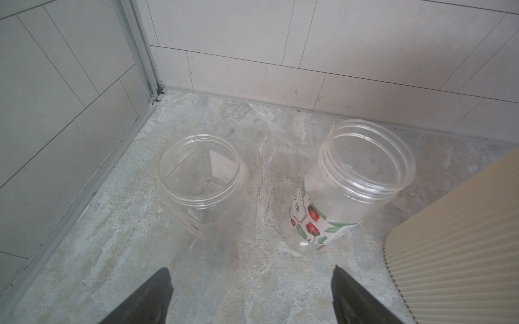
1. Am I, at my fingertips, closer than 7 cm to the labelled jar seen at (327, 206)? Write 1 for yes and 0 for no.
0
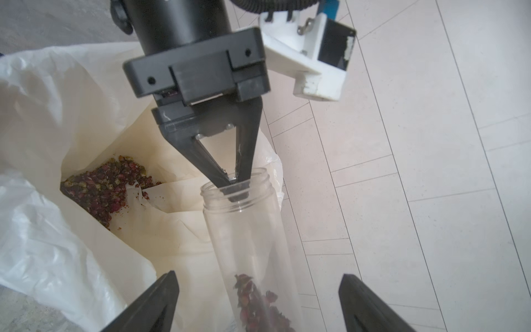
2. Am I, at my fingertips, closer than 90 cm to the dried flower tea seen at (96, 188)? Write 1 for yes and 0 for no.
1
